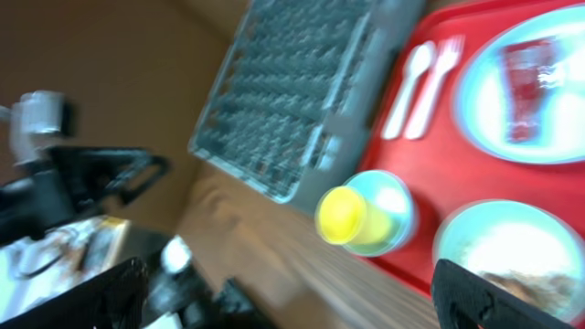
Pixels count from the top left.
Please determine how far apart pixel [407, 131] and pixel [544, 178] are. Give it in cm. 17.8 centimeters
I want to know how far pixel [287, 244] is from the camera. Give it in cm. 57.4 centimeters
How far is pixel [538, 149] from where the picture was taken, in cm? 32.1 centimeters
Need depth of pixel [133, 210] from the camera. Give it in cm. 90.9 centimeters
